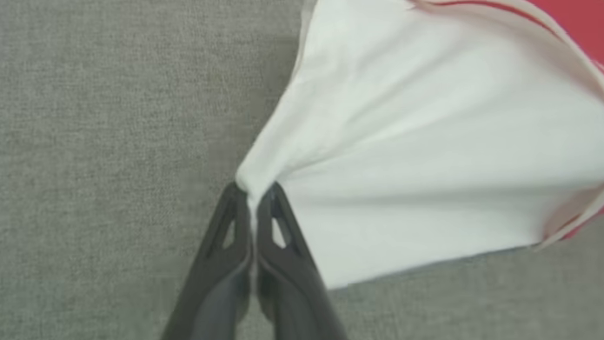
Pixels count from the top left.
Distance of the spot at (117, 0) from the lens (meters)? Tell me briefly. The spot at (117, 0) sits 0.176 meters from the camera.
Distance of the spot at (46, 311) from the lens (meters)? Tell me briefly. The spot at (46, 311) sits 0.124 meters from the camera.
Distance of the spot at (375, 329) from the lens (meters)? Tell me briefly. The spot at (375, 329) sits 0.153 meters from the camera.
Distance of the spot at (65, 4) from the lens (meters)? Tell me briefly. The spot at (65, 4) sits 0.168 meters from the camera.
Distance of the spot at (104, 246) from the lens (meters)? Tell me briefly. The spot at (104, 246) sits 0.136 meters from the camera.
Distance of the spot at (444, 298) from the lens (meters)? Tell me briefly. The spot at (444, 298) sits 0.165 meters from the camera.
